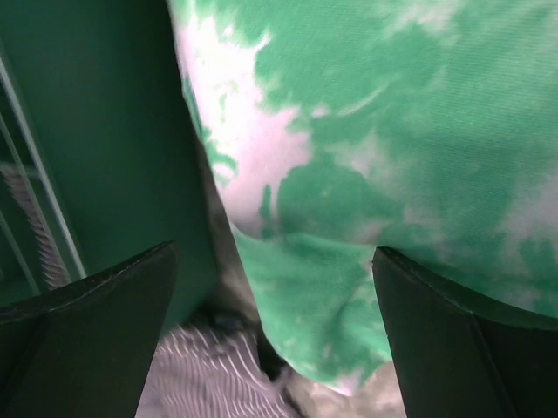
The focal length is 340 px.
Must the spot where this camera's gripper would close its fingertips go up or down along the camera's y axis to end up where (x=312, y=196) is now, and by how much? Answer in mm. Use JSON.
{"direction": "up", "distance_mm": 22}

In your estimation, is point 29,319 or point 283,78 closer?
point 29,319

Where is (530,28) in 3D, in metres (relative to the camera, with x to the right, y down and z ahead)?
(0.060, -0.044, 0.083)

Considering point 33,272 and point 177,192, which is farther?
point 33,272

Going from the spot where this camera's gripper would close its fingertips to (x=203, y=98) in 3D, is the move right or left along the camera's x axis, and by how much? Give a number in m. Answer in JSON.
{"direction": "left", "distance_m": 0.026}

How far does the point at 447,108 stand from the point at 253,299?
0.170 m

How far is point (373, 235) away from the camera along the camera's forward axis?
12.5cm

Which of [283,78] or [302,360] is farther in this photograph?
[302,360]

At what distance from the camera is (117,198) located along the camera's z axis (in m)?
0.148

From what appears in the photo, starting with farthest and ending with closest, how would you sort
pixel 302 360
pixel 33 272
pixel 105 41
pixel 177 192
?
pixel 33 272
pixel 177 192
pixel 302 360
pixel 105 41

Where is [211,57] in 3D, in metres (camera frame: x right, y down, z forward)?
(-0.026, -0.052, 0.120)

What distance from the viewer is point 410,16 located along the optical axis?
3.57 inches

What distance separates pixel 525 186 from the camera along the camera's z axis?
97mm

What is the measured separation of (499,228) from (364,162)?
4.6 cm

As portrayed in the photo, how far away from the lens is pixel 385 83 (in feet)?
0.331

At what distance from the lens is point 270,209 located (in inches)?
5.34

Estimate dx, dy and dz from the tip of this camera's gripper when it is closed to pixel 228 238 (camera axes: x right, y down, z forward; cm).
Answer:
(-3.0, 0.1, 6.2)

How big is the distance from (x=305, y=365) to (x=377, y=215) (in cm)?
8.3

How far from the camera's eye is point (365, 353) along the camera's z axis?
0.507 feet

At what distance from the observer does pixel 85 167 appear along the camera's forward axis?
0.134 metres

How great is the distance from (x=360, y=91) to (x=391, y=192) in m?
0.034

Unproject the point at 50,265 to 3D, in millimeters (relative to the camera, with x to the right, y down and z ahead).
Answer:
(-147, 36, 211)

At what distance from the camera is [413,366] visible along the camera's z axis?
4.00 inches

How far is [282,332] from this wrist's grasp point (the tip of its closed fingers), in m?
0.041

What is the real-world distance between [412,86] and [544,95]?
32 millimetres

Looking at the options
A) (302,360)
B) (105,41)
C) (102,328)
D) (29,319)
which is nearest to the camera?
(29,319)

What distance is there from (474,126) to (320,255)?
73 mm
